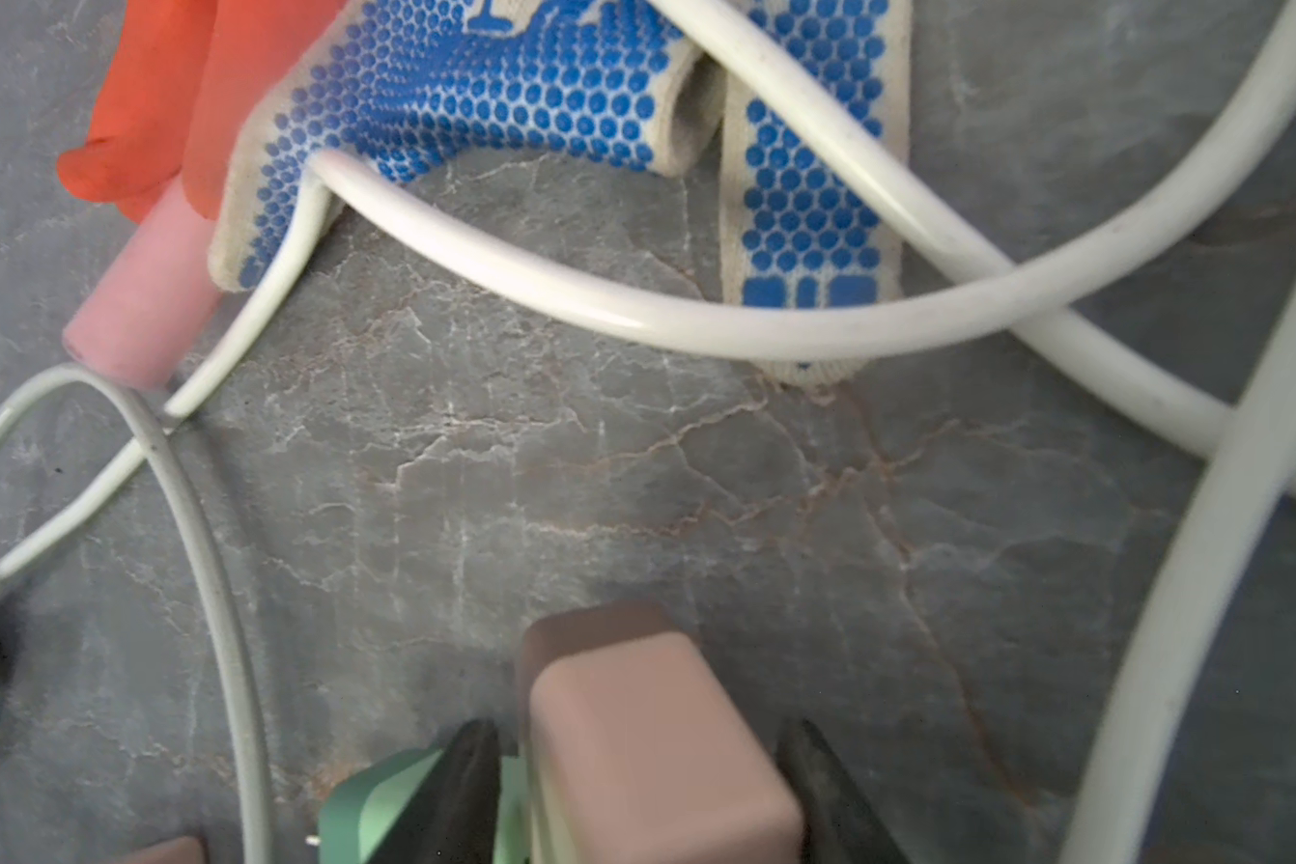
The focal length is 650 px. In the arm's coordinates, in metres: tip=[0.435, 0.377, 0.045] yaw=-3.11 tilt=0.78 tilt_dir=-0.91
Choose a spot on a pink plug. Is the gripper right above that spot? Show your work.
Pink plug: at (132, 332)
Spot straight below the gripper: (626, 758)
Error right in the picture ≈ -0.145 m
Error up in the picture ≈ 0.074 m
Picture right, in the arm's axes = (cos(yaw), sin(yaw)) = (cos(-3.11), sin(-3.11)) = (-1.000, -0.032)
Picture up, in the arm's axes = (-sin(yaw), cos(yaw)) = (0.032, -1.000)
Move = error right × picture right + error up × picture up = -0.145 × (-1.000, -0.032) + 0.074 × (0.032, -1.000) = (0.147, -0.069) m
Goal = tip + move = (0.435, 0.377) + (0.147, -0.069) = (0.582, 0.308) m
Distance to move = √(0.147² + (-0.069)²) = 0.162 m
Lined up (within 0.02 m)? 0.162 ≥ 0.02, so no
